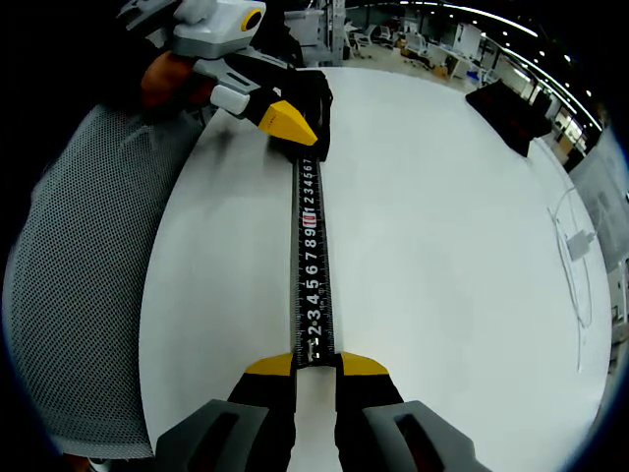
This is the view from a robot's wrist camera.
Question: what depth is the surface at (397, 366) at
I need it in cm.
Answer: about 12.2 centimeters

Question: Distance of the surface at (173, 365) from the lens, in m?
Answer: about 0.120 meters

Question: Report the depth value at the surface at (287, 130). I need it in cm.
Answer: about 15.5 centimeters

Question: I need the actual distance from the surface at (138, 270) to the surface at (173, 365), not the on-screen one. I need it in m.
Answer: about 0.114 meters

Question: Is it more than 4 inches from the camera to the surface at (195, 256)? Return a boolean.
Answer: true

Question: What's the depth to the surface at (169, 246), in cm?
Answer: about 16.8 centimeters

